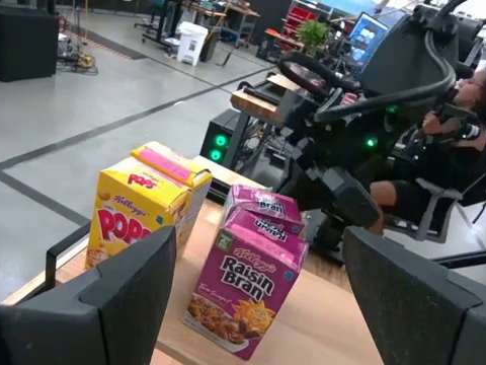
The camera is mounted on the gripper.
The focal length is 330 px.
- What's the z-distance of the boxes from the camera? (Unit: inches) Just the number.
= 10.4
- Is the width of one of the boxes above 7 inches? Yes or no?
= no
